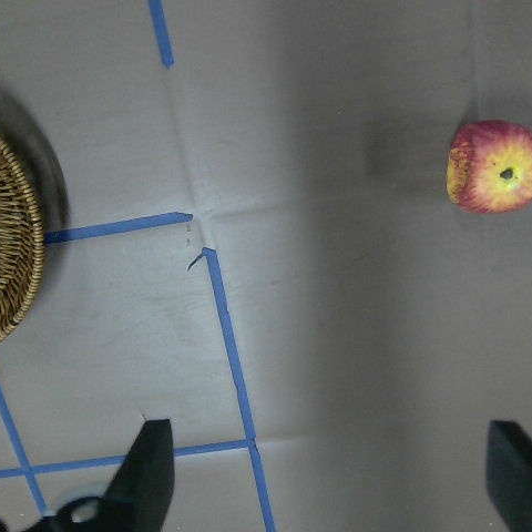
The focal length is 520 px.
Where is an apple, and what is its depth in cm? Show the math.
Location: (497, 155)
Edges: (495, 120), (495, 212)
Size in the image = 212 − 120 = 92 px
Actual size ≈ 6.5 cm
Distance from the camera = focal length × actual size ÷ size in the image = 520 × 6.5 ÷ 92 = 36.7 cm
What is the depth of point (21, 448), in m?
0.529
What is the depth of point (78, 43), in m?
0.396
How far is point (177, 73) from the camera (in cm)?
40.3
